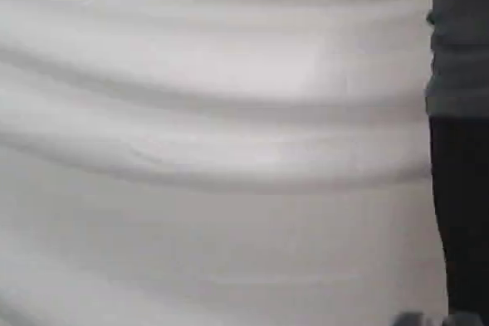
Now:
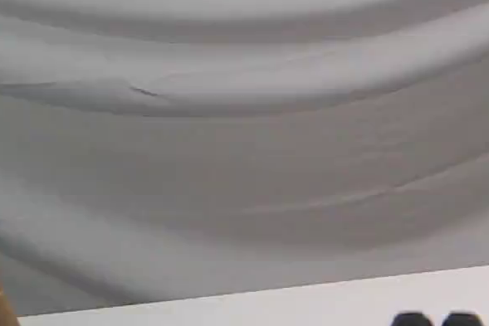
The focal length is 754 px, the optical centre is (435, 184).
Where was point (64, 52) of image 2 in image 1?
[70, 110]
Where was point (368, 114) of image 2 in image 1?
[358, 202]
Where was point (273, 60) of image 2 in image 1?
[273, 140]
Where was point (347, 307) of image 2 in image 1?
out of view
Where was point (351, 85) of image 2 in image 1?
[346, 172]
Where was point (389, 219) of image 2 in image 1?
[366, 308]
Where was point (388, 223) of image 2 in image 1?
[365, 312]
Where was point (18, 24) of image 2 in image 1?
[30, 78]
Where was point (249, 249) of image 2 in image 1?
[222, 323]
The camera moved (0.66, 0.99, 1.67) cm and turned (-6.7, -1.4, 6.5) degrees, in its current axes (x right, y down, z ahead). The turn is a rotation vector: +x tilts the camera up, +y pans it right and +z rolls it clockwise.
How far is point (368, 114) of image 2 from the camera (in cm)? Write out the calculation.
Match in image 1: (358, 202)
Lens distortion: small
Corrected for the turn = (358, 202) rotated by (6.7, 1.4, -6.5) degrees = (374, 121)
Shift in y = 121 − 114 = 7 px, too small to triangulate
Depth ≈ 104.8 cm
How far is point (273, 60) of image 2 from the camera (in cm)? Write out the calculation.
Match in image 1: (273, 140)
Lens distortion: small
Corrected for the turn = (273, 140) rotated by (6.7, 1.4, -6.5) degrees = (281, 69)
Shift in y = 69 − 60 = 9 px, too small to triangulate
Depth ≈ 100.8 cm
